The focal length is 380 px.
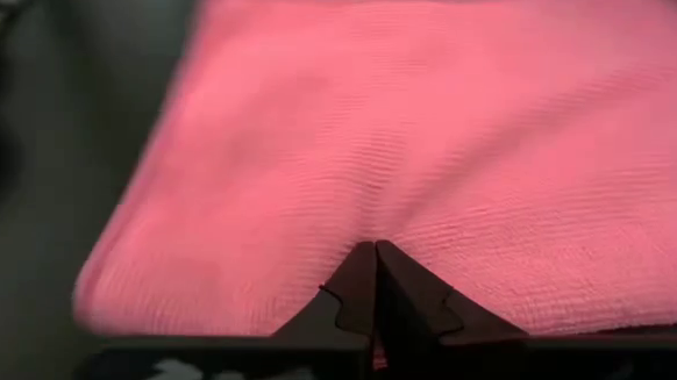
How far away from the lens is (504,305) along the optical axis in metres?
0.099

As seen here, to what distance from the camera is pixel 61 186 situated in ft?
0.399

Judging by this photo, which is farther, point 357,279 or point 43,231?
point 43,231

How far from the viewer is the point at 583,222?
0.109 metres

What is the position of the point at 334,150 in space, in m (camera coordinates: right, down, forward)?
(-0.001, -0.013, 0.124)

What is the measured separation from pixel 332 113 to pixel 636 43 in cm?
11.7

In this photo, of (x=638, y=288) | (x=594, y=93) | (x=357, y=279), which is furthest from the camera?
(x=594, y=93)

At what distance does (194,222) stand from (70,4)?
0.130 meters

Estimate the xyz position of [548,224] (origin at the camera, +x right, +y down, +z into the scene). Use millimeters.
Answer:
(61, 10, 109)

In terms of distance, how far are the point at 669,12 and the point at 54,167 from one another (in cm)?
23.4

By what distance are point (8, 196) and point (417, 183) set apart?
0.428ft

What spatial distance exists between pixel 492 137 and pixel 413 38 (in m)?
0.052

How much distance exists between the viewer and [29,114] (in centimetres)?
13.7

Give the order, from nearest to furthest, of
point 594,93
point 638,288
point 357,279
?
point 357,279 → point 638,288 → point 594,93

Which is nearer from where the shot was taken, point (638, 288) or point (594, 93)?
point (638, 288)

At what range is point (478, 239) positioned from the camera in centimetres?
10.8

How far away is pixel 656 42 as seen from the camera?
0.141 meters

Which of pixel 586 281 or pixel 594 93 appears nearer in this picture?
pixel 586 281

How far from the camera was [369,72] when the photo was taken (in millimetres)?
140

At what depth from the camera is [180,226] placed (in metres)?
0.113

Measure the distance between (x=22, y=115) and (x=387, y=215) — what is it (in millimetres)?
137

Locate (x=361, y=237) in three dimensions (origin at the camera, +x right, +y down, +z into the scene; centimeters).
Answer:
(0.7, 1.4, 11.0)

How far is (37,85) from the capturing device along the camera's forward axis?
144 millimetres
